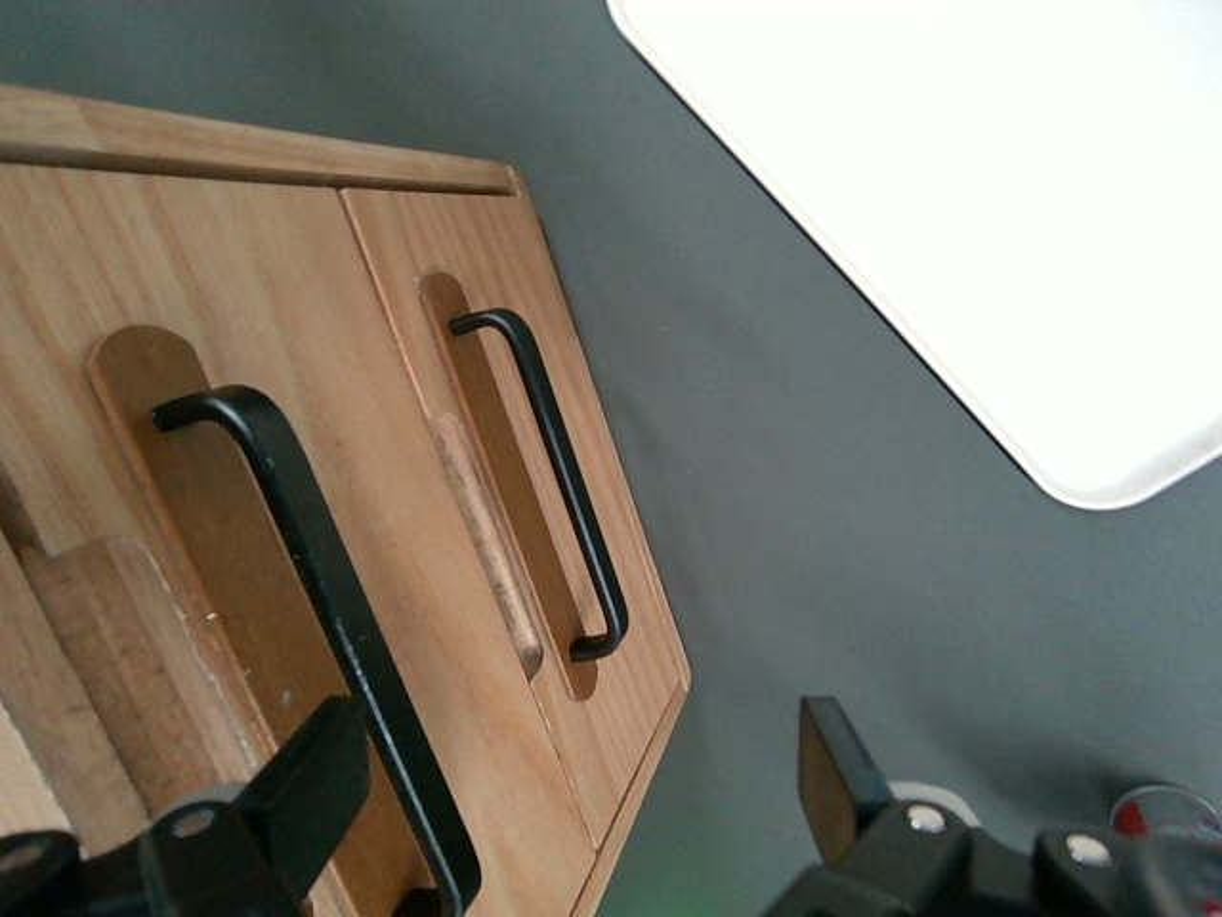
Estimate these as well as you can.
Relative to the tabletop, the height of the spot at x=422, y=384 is 16.7 cm.
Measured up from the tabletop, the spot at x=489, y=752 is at 21.4 cm.
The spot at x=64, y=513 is 31.5 cm above the tabletop.
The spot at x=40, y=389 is 30.8 cm above the tabletop.
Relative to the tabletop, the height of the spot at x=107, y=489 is 30.4 cm.
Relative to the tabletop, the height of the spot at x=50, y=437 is 31.0 cm.
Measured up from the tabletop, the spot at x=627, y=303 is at 0.0 cm.
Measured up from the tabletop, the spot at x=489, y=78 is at 0.0 cm.
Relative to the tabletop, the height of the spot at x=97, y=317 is 28.7 cm.
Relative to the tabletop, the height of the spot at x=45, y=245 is 29.1 cm.
